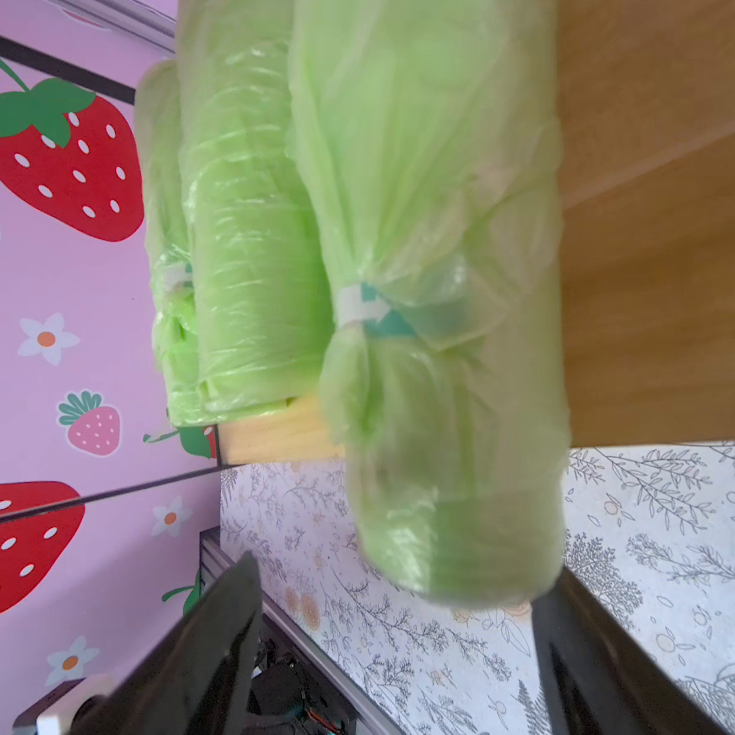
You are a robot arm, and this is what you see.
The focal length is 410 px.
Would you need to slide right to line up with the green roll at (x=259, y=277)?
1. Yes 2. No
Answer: 2
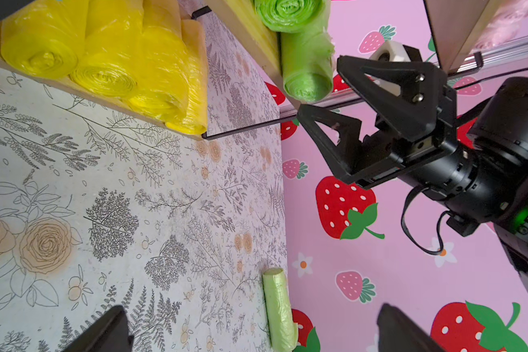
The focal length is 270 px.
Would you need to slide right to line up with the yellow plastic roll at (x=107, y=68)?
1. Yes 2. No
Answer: 2
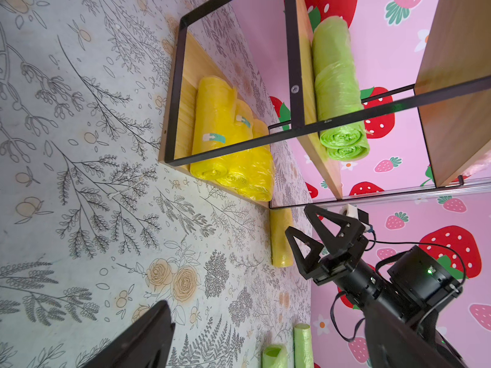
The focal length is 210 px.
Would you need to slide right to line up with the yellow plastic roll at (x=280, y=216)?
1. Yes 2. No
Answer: 1
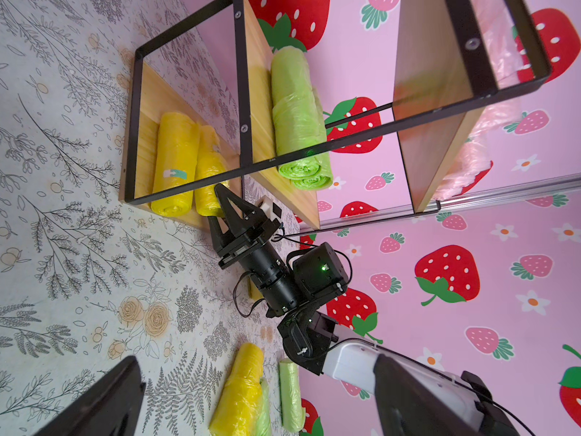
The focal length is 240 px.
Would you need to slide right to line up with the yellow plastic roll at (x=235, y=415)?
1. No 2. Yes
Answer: 1
